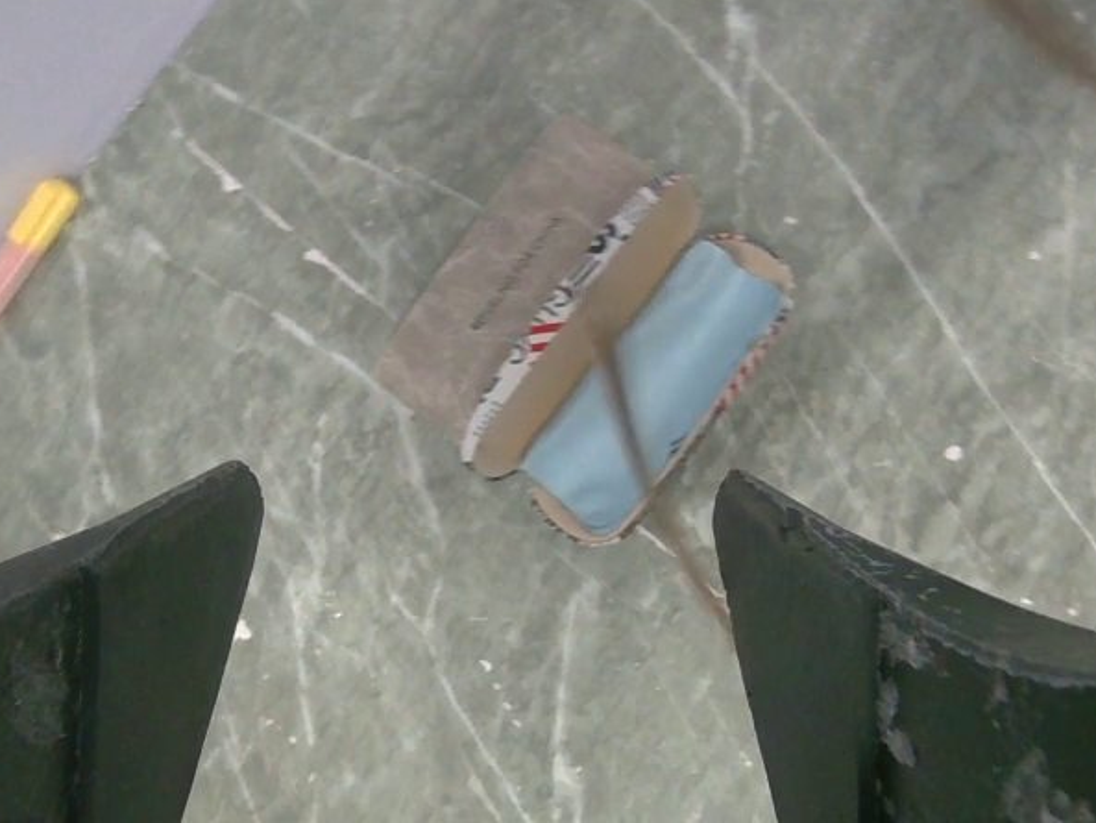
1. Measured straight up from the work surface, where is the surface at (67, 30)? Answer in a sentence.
Relative to the work surface, the height of the surface at (67, 30) is 5.8 centimeters.
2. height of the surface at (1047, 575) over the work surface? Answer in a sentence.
The surface at (1047, 575) is 0.0 centimeters above the work surface.
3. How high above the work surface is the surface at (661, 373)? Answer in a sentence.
The surface at (661, 373) is 1.8 centimeters above the work surface.
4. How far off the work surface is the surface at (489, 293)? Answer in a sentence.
The surface at (489, 293) is 3.4 centimeters above the work surface.
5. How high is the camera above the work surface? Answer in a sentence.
The camera is 39.4 centimeters above the work surface.
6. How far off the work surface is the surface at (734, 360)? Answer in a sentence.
The surface at (734, 360) is 2.7 centimeters above the work surface.
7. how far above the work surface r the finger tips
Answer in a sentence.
The tool tip's height over the work surface is 24.9 centimeters.
